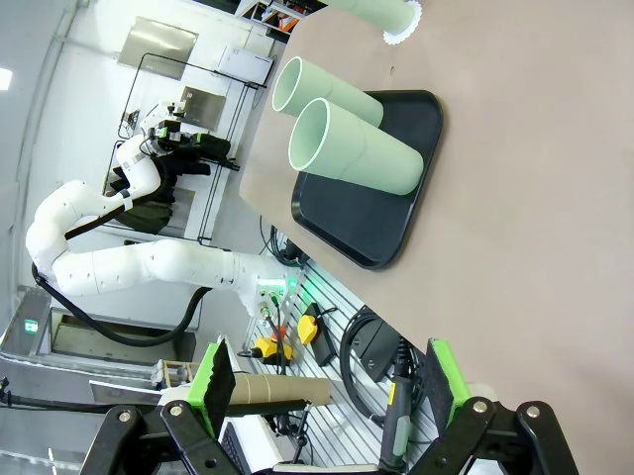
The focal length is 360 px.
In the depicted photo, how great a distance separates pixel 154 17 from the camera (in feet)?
8.158

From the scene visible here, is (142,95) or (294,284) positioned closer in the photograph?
(294,284)

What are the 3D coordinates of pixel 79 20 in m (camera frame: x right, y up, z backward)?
(-1.966, 1.972, -2.212)

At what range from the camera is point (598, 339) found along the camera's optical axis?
0.226 metres

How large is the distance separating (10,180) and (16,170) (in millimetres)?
106

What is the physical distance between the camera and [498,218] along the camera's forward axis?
0.340m

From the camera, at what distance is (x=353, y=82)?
0.612 meters

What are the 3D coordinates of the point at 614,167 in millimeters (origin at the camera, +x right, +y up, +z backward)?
(268, 70, -226)

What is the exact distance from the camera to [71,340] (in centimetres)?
330.4

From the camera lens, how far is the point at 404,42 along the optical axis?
501 mm

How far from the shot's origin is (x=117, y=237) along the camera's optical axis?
311.7 centimetres

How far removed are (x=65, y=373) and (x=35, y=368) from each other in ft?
1.086

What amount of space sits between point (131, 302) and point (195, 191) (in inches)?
55.19

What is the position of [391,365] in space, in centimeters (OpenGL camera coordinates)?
(13.8, -19.2, -55.9)

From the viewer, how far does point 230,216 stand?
3.276 metres

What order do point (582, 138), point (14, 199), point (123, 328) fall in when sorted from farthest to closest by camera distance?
1. point (123, 328)
2. point (14, 199)
3. point (582, 138)

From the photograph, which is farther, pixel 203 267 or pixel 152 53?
pixel 152 53

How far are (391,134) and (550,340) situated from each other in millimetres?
343

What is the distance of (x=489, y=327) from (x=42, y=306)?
4206 millimetres

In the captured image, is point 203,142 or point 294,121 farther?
point 203,142

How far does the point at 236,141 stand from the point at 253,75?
63.7cm

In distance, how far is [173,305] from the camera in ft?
12.186

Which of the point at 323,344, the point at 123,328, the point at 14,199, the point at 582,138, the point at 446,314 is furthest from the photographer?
the point at 123,328
